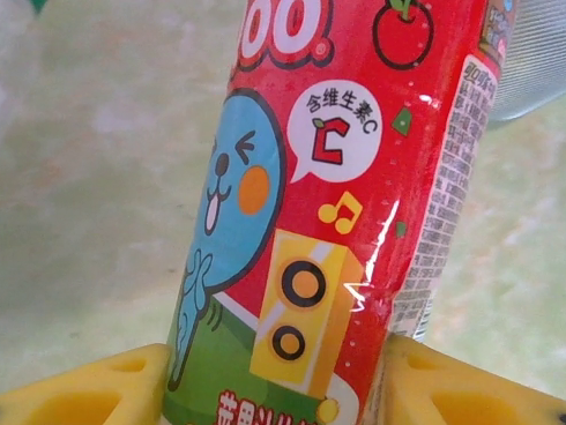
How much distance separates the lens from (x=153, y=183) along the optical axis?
0.240 meters

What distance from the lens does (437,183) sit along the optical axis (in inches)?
3.12

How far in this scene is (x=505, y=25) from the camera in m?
0.084

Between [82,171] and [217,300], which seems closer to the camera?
[217,300]

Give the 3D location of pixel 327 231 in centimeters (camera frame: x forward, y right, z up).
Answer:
(7.4, 0.7, -0.3)

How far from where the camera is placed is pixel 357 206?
0.074 metres

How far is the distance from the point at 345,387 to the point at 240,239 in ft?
0.095

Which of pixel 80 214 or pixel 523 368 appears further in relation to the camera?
pixel 523 368

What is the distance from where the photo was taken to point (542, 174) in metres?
0.359

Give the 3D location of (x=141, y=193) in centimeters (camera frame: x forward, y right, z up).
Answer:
(23.6, -7.4, 1.0)

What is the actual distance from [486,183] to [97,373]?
0.319 meters

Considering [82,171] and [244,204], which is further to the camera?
[82,171]

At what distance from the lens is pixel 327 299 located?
74 millimetres

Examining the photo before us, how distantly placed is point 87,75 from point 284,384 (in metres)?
0.228

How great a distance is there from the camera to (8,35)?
0.187 metres

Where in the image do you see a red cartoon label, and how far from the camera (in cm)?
(347, 186), 7.4 cm

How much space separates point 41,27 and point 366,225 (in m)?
0.250

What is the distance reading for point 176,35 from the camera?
0.276m
